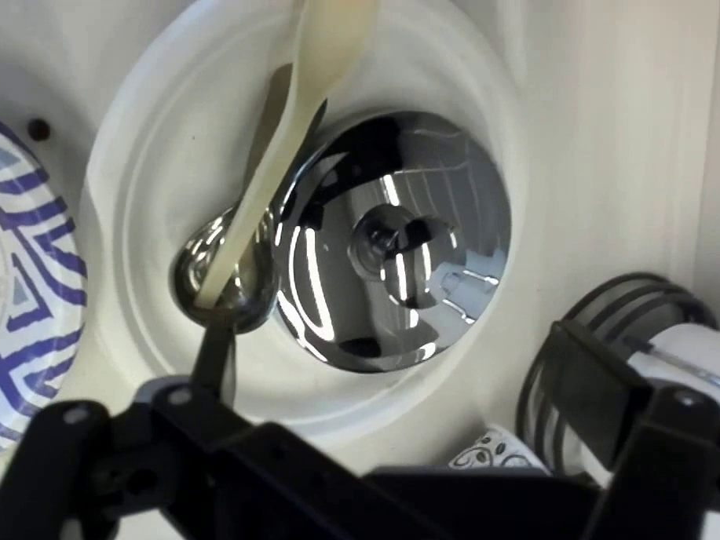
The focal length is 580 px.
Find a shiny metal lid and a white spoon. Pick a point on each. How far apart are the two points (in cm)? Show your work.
Shiny metal lid: pixel (392, 228), depth ≈ 26.0 cm
White spoon: pixel (330, 28), depth ≈ 22.3 cm
Gap in the image plane ≈ 8.0 cm
Depth gap = 26.0 − 22.3 = 3.7 cm
Total distance = √(gap in the image plane² + depth gap²) = √(8.0² + 3.7²) = 8.8 cm
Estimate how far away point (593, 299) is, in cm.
36.3
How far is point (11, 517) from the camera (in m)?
0.084
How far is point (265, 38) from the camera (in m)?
0.222
